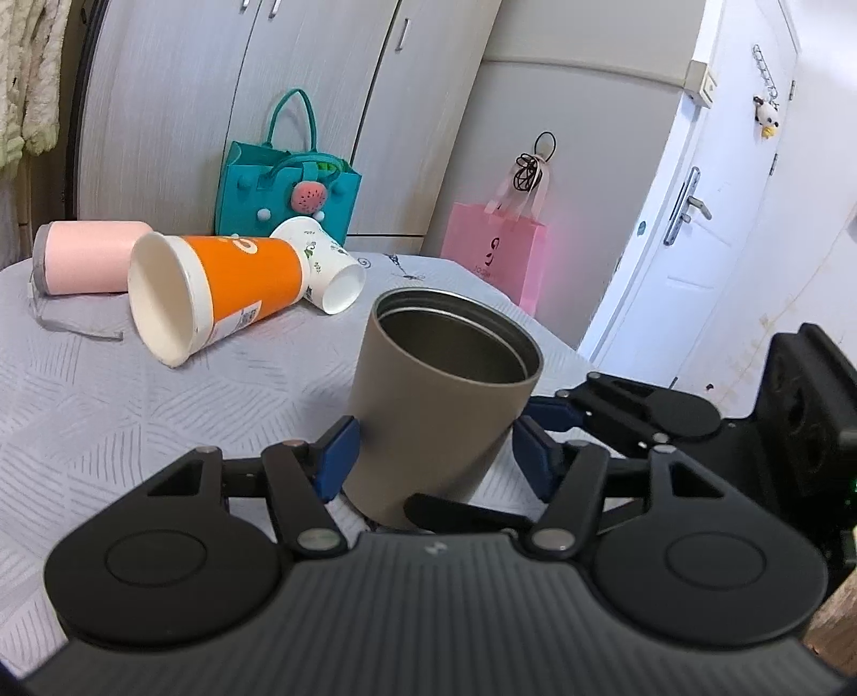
The distance between the lens and the pink tumbler at (x=99, y=245) is 23.6 cm.
In camera coordinates, the pink bag at (x=504, y=247) has a depth of 101.1 cm.
The breadth of the grey-brown metal tumbler at (x=412, y=373) is about 6.2 cm.
